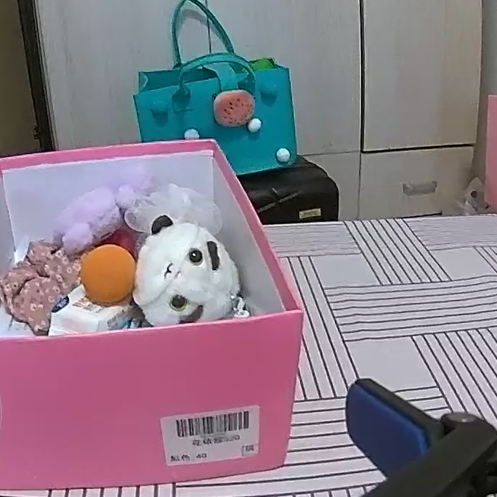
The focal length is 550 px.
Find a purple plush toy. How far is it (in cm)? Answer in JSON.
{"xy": [91, 216], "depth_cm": 43.3}
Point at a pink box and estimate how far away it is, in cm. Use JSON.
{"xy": [95, 410], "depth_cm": 25.7}
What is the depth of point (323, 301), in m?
0.444
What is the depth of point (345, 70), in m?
1.142
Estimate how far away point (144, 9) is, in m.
1.049
